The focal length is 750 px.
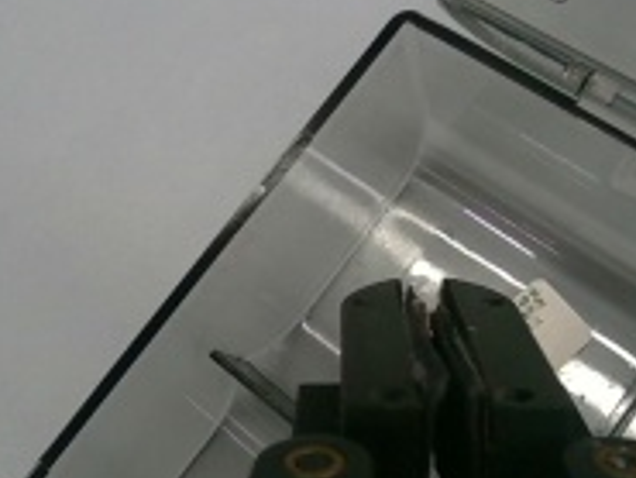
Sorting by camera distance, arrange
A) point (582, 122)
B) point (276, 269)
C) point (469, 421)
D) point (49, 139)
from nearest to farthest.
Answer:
point (469, 421) < point (582, 122) < point (276, 269) < point (49, 139)

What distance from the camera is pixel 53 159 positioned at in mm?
181

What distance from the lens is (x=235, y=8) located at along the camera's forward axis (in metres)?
0.183

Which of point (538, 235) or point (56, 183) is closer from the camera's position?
point (538, 235)

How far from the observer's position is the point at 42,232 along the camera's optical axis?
175mm

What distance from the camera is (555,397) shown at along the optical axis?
0.076 metres

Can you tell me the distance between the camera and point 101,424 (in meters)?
0.113

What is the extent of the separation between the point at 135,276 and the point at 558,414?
0.369 feet

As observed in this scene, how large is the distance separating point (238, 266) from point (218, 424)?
1.75 inches

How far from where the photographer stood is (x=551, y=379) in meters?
0.080

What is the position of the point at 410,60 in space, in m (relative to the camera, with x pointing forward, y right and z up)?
(0.123, 0.015, 0.029)

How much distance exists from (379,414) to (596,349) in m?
0.073

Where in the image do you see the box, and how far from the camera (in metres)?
(201, 266), 0.111 metres

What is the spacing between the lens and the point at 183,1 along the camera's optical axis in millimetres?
187

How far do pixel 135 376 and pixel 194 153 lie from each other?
72 millimetres

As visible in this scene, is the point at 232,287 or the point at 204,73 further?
the point at 204,73

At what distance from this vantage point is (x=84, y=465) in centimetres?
11.5

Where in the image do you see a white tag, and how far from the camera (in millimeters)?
[558,321], 134 millimeters

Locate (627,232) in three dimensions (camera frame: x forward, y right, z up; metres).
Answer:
(0.130, 0.055, 0.001)
